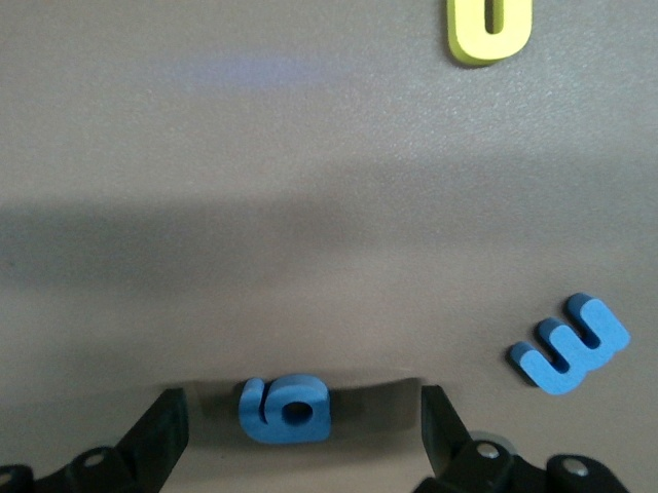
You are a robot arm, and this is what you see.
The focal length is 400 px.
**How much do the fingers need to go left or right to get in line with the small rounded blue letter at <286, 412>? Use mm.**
6 mm left

